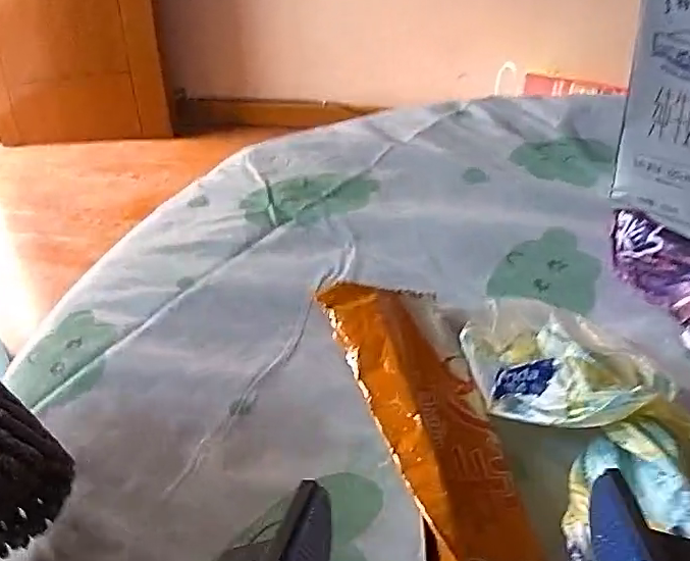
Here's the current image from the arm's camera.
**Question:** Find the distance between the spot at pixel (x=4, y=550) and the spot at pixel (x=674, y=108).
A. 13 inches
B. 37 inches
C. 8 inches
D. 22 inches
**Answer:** A.

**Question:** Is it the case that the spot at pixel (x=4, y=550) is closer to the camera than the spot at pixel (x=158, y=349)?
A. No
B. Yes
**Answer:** B.

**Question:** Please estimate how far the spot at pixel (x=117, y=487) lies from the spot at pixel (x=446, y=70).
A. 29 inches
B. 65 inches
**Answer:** B.

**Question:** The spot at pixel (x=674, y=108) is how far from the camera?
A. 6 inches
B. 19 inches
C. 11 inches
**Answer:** C.

